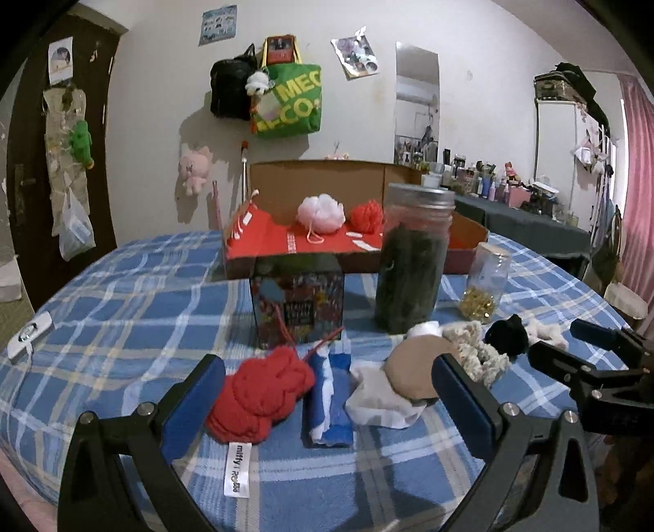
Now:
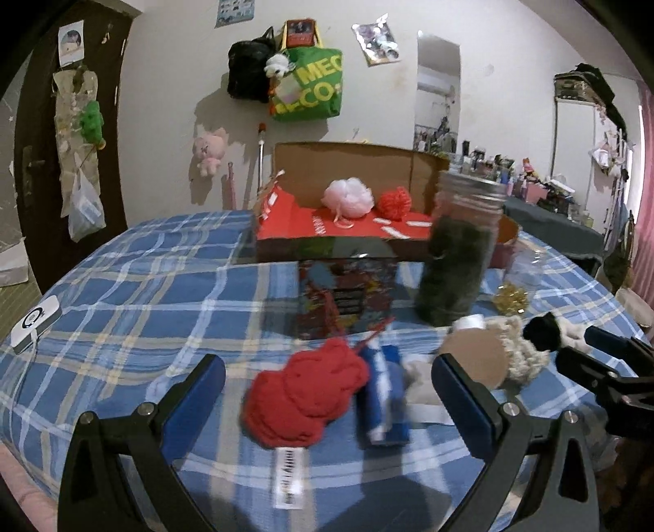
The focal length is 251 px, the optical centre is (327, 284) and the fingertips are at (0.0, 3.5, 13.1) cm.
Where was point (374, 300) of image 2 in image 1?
[323, 311]
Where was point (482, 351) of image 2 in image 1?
[433, 357]
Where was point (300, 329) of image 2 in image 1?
[259, 340]
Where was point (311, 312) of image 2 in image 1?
[266, 324]
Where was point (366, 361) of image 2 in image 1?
[313, 367]
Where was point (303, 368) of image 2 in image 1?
[249, 371]
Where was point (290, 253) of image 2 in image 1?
[248, 271]
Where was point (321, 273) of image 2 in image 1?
[271, 289]
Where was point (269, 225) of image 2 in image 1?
[241, 244]
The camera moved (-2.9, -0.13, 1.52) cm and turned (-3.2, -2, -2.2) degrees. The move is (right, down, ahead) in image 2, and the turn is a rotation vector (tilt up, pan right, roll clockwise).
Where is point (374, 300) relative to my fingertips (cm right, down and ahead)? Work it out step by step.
In image 1: (323, 311)
Lens distortion: small
Without the rotation = (323, 311) rotated by (3.2, 2, 2.2) degrees = (331, 297)
Disparity in x = 331 - 374 = -43 px
Pixels from centre = 331 - 327 = 4 px
Depth = (focal length * move right - pixels from centre * move ahead) / disparity = (251 * (-2.9) - 4 * 1.52) / (-43) = (-727.9 - 6.08) / (-43) = -733.98 / (-43) = 17.1 cm
Right of the camera = (x - centre x) * depth / focal length = (374 - 327) * 17.1 / 251 = 3.2 cm
Down from the camera = (y - centre y) * depth / focal length = (300 - 284) * 17.1 / 251 = 1.1 cm
From the fingertips = (right, down, depth) - fingertips = (3.2, 1.1, 17.1) - (0.0, 3.5, 13.1) = (3.2, -2.4, 4.0) cm
If I closed now, would that point be between the fingertips? no
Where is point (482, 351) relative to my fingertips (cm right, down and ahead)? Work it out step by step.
In image 1: (433, 357)
Lens distortion: too large to triangulate
Depth ≈ 14.7 cm
Right of the camera ≈ 10.9 cm
Down from the camera ≈ 4.7 cm
From the fingertips = (right, down, depth) - fingertips = (10.9, 4.7, 14.7) - (0.0, 3.5, 13.1) = (10.9, 1.2, 1.6) cm
If I closed now, would that point be between the fingertips? no
